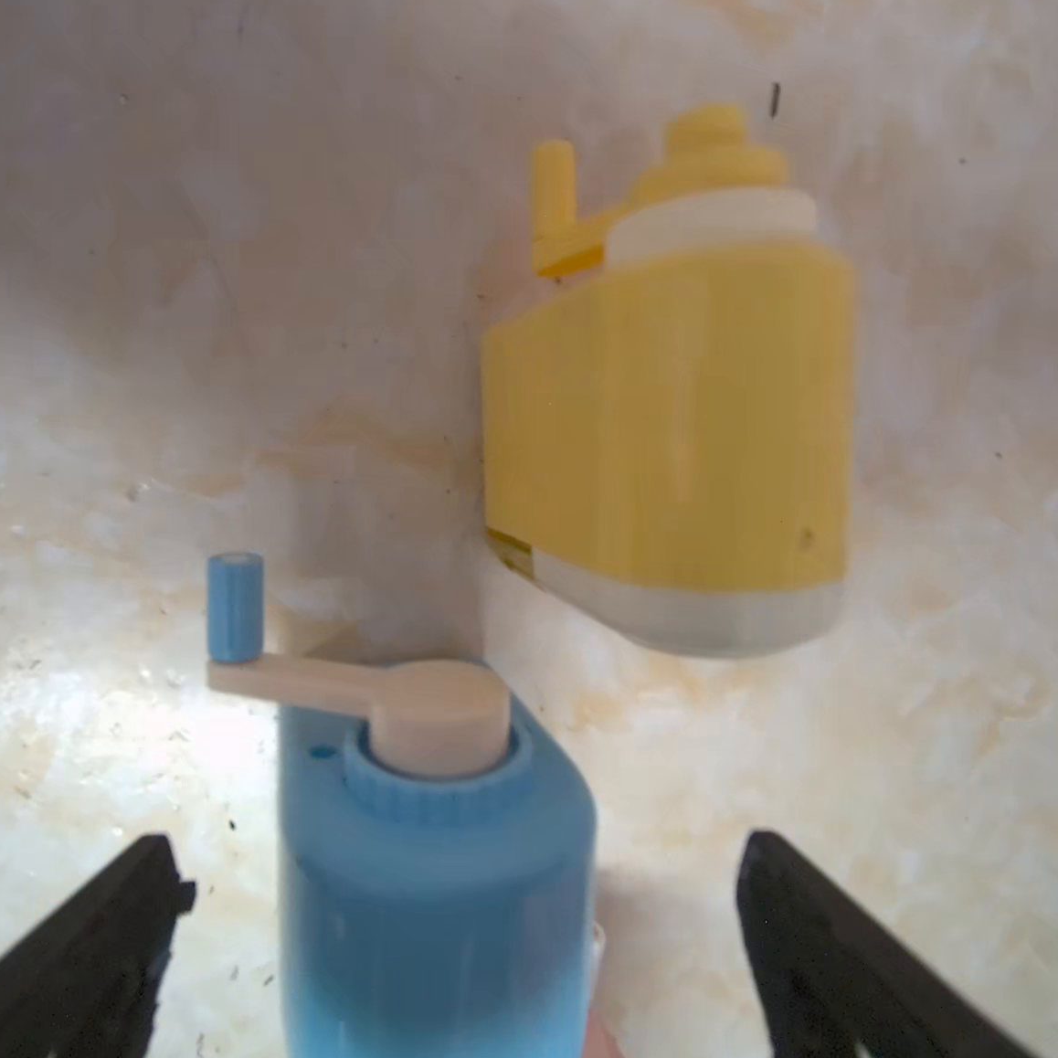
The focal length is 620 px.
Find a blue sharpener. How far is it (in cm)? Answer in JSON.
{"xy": [436, 888], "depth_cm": 8.9}
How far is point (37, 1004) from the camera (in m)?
0.07
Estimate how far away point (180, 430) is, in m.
0.15
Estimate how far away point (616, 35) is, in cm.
16.9
